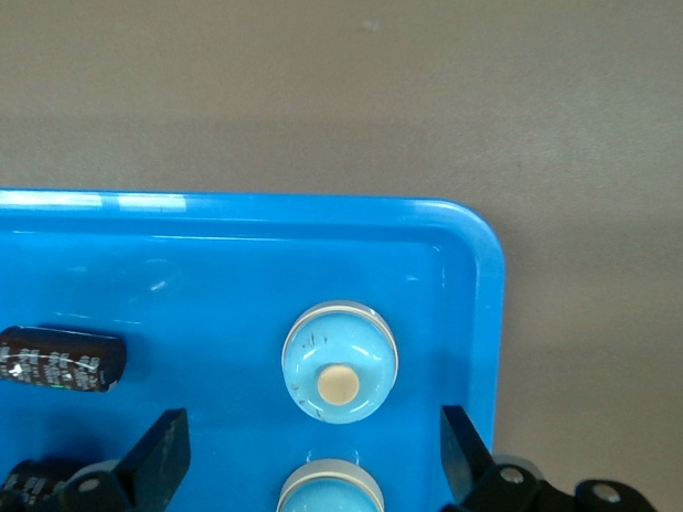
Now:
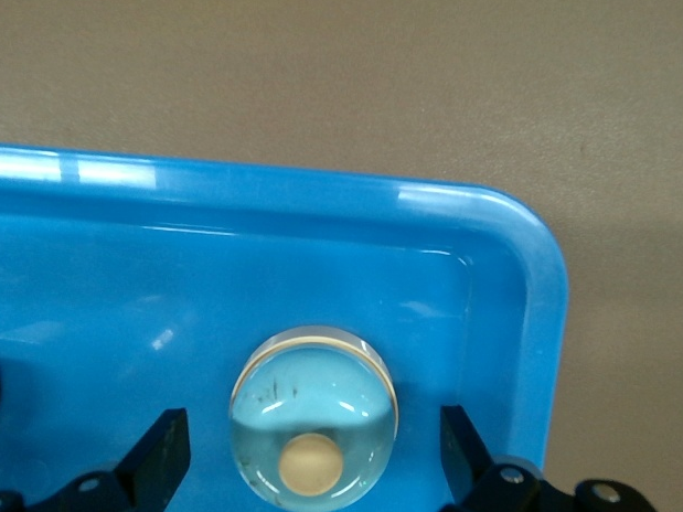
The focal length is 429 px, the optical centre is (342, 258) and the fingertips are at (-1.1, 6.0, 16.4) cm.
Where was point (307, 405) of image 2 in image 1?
[335, 349]
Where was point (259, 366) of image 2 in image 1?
[302, 326]
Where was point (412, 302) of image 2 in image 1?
[403, 279]
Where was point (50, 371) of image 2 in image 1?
[156, 338]
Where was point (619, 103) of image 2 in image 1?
[543, 131]
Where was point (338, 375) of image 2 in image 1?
[354, 330]
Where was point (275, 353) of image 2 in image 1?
[312, 317]
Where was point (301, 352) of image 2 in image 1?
[329, 316]
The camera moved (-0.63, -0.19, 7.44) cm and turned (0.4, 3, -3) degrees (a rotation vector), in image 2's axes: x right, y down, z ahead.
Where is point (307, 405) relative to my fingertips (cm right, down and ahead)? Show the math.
Same point in image 1: (335, 349)
Lens distortion: small
With the camera's turn undone = (335, 349) rotated by (-0.4, -3, 3) degrees = (308, 351)
Parallax in y = 351 - 405 = -54 px
Pixels from centre = 351 - 258 = 93 px
Depth = (focal length * move down - pixels from centre * move ahead) / parallax = (429 * (-0.19) - 93 * 7.44) / (-54) = (-81.51 - 691.92) / (-54) = -773.43 / (-54) = 14.3 cm
Right of the camera = (x - centre x) * depth / focal length = (307 - 342) * 14.3 / 429 = -1.2 cm
Down from the camera = (y - centre y) * depth / focal length = (405 - 258) * 14.3 / 429 = 4.9 cm
Offset = (right, down, depth) - fingertips = (-1.2, 4.9, 14.3) - (-1.1, 6.0, 16.4) = (-0.1, -1.1, -2.1) cm
Would closing now pinch that exact spot? maybe
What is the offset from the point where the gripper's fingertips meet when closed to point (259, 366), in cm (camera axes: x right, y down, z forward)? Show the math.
Same point in image 1: (302, 326)
Lens distortion: small
With the camera's turn undone = (302, 326) rotated by (-0.4, -3, 3) degrees = (276, 327)
Parallax in y = 327 - 366 = -39 px
Pixels from centre = 327 - 258 = 69 px
Depth = (focal length * move down - pixels from centre * move ahead) / parallax = (429 * (-0.19) - 69 * 7.44) / (-39) = (-81.51 - 513.36) / (-39) = -594.87 / (-39) = 15.3 cm
Right of the camera = (x - centre x) * depth / focal length = (259 - 342) * 15.3 / 429 = -3.0 cm
Down from the camera = (y - centre y) * depth / focal length = (366 - 258) * 15.3 / 429 = 3.9 cm
Offset = (right, down, depth) - fingertips = (-3.0, 3.9, 15.3) - (-1.1, 6.0, 16.4) = (-1.9, -2.1, -1.1) cm
Would closing now pinch that exact spot? no
